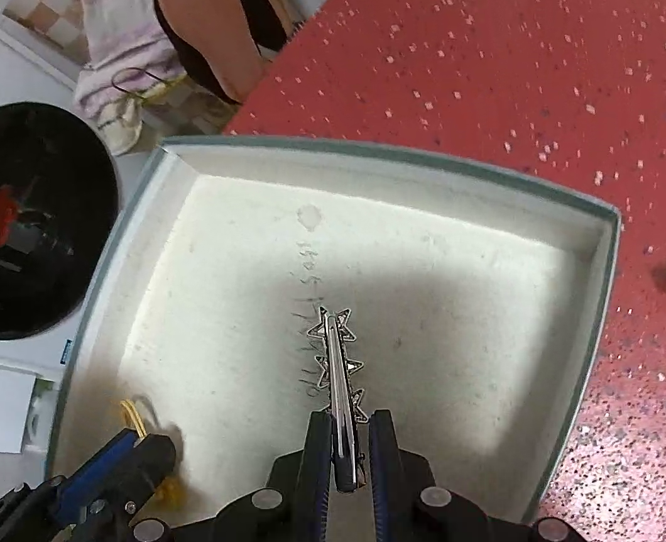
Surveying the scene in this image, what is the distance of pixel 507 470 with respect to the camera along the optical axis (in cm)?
10.4

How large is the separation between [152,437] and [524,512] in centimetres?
14.6

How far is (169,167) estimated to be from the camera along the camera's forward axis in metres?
0.194

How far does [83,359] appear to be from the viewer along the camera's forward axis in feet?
0.561

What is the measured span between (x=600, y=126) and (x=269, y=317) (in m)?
0.171

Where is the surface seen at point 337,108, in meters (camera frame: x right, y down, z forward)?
(0.002, -0.087, 0.194)

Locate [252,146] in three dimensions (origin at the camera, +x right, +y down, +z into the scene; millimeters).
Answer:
(-34, -54, 158)

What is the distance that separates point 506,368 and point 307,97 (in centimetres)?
17.5

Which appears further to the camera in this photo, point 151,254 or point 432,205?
point 151,254

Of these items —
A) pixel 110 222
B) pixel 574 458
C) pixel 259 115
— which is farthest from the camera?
pixel 110 222

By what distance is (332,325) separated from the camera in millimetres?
136

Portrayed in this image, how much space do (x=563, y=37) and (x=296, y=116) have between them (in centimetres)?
15.9

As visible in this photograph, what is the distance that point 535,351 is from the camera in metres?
0.115

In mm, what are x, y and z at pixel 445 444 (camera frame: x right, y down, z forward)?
(37, 57, 115)

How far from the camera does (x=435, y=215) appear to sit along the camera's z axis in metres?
0.146

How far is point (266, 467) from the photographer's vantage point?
5.36 inches

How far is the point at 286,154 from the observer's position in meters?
0.155

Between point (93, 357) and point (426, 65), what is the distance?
0.235 meters

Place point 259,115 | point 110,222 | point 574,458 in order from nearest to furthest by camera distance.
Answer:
point 574,458 → point 259,115 → point 110,222

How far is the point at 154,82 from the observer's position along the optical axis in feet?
1.637

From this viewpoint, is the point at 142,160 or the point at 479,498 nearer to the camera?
the point at 479,498

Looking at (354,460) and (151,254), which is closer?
(354,460)

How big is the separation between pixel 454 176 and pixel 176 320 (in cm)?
14.3
